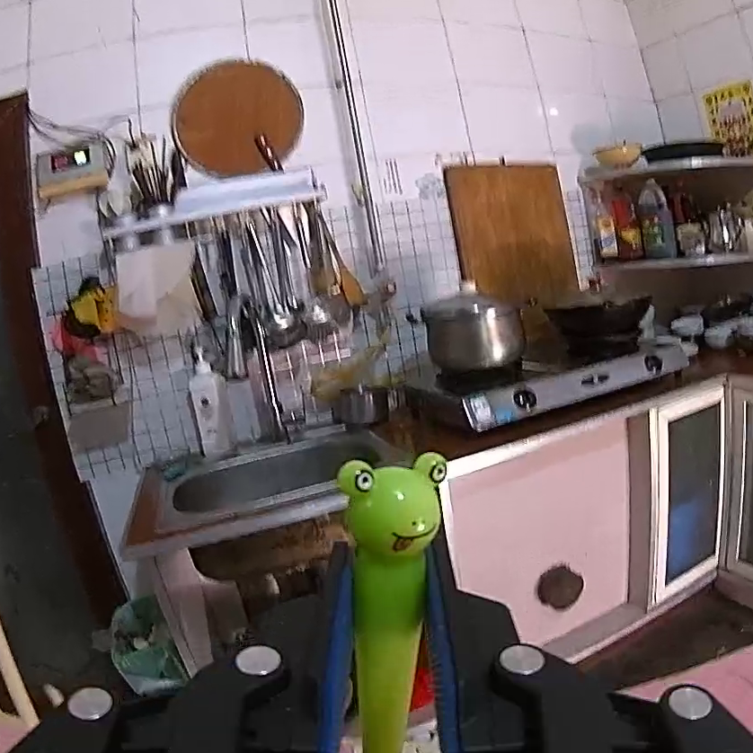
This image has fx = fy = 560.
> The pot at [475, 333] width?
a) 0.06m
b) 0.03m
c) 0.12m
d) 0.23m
d) 0.23m
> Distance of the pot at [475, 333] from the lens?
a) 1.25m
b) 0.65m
a) 1.25m
